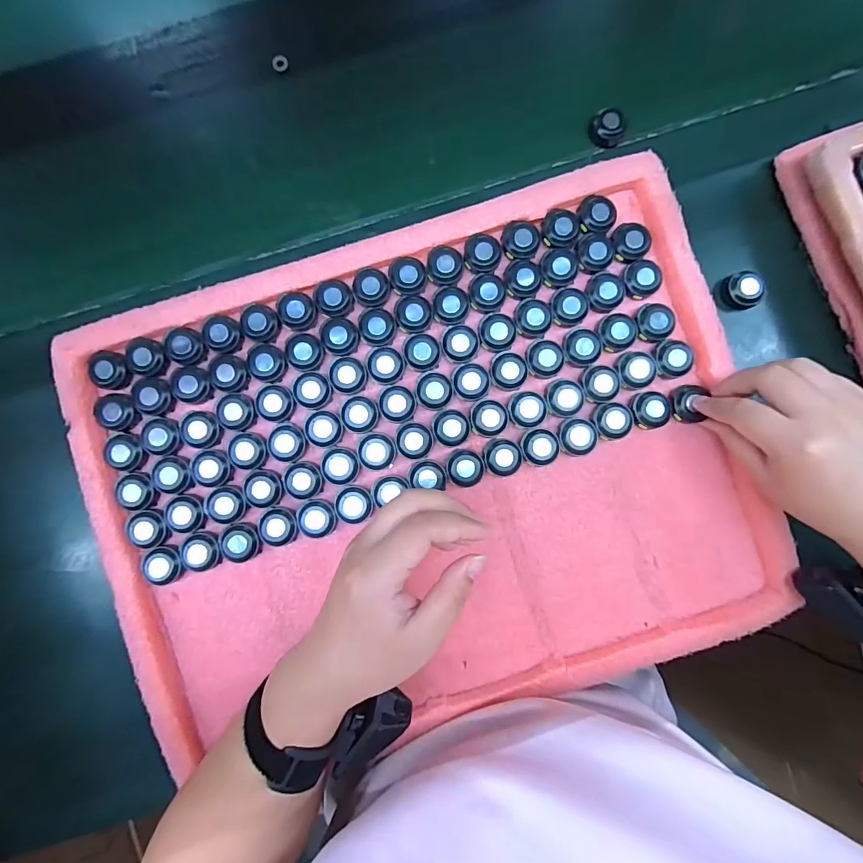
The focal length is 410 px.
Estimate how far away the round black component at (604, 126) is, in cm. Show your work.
Edges: (607, 107), (607, 149)
Physical size ≈ 3.6 cm
Size in the image = 149 - 107 = 42 px
Depth = focal length · physical size / size in the image = 410 · 3.6 / 42 = 35.1 cm
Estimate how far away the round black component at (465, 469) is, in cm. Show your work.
Edges: (447, 469), (484, 469)
Physical size ≈ 2.9 cm
Size in the image = 484 - 447 = 37 px
Depth = focal length · physical size / size in the image = 410 · 2.9 / 37 = 32.1 cm
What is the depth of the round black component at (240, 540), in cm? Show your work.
Edges: (220, 544), (260, 544)
Physical size ≈ 3.1 cm
Size in the image = 260 - 220 = 40 px
Depth = focal length · physical size / size in the image = 410 · 3.1 / 40 = 31.8 cm
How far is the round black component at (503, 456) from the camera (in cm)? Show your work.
Edges: (484, 459), (522, 459)
Physical size ≈ 3.0 cm
Size in the image = 522 - 484 = 38 px
Depth = focal length · physical size / size in the image = 410 · 3.0 / 38 = 32.4 cm
